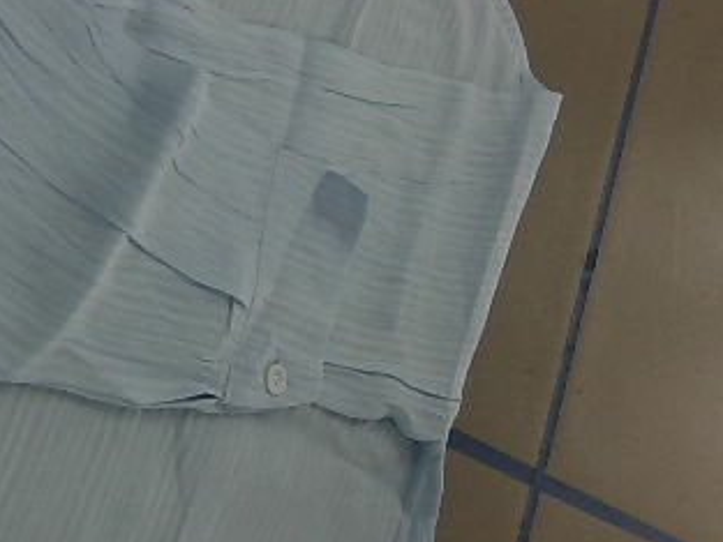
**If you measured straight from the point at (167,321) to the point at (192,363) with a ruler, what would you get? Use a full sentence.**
Going straight from the point at (167,321) to the point at (192,363) covers 0.022 meters.

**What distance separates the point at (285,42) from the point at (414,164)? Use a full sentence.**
The direct distance between the point at (285,42) and the point at (414,164) works out to 0.101 meters.

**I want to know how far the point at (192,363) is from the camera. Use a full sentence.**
From the viewpoint of this photo, the point at (192,363) is 0.415 meters away.

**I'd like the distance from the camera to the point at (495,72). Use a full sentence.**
The range from the camera to the point at (495,72) is 0.568 meters.

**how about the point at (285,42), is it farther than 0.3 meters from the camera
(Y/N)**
Y

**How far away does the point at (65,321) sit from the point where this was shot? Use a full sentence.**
From where the picture was taken, the point at (65,321) is about 0.368 meters away.

